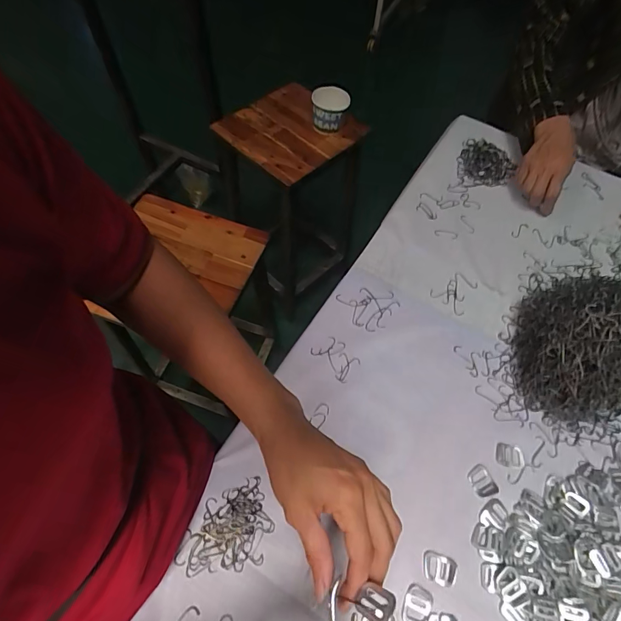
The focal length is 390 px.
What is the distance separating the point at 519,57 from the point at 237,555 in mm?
1118

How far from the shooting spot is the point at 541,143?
66.5cm

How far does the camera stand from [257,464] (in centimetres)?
45.1

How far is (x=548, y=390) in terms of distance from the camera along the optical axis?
481mm

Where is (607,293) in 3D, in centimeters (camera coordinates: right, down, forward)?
(35.3, -2.0, 46.6)

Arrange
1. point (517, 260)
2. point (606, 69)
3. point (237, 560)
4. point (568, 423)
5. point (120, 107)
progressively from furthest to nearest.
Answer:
point (120, 107) → point (606, 69) → point (517, 260) → point (568, 423) → point (237, 560)

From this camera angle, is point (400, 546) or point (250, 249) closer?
point (400, 546)

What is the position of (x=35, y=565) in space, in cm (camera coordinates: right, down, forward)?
(-16.2, 15.0, 23.0)

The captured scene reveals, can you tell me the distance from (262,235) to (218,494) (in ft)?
1.752

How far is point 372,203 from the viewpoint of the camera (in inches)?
52.79

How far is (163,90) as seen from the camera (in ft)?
4.036

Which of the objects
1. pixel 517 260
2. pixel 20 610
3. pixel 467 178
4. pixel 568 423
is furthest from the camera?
pixel 467 178

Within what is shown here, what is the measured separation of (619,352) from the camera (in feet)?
1.450

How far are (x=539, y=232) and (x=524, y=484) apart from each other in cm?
41.6

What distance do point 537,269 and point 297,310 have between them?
90.0 centimetres

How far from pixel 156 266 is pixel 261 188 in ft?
3.290

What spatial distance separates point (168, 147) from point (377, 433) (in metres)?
1.320

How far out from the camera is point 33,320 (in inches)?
6.96

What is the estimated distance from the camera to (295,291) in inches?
54.38

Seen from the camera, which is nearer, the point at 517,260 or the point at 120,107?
the point at 517,260

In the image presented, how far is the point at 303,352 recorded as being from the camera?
51.7cm

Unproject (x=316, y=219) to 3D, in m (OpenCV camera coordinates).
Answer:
(0.021, -0.339, 1.455)

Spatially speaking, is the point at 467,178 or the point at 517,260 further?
the point at 467,178
